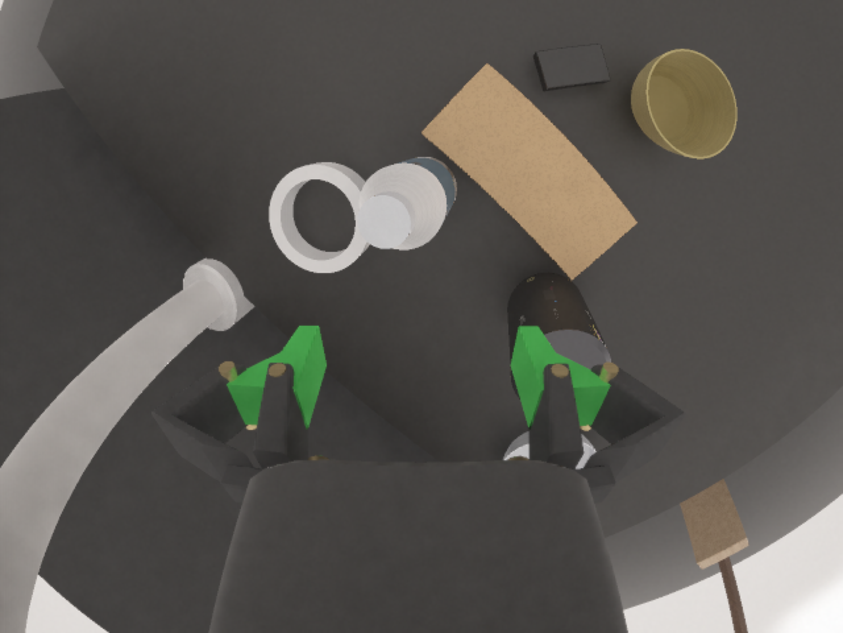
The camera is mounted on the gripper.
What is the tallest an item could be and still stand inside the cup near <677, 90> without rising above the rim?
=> 6 centimetres
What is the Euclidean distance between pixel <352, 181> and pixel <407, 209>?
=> 12 centimetres
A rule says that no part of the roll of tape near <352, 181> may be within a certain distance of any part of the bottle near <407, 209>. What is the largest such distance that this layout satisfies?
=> 2 centimetres
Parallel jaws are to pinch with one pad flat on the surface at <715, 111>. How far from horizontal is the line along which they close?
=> 8 deg
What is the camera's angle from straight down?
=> 30 deg
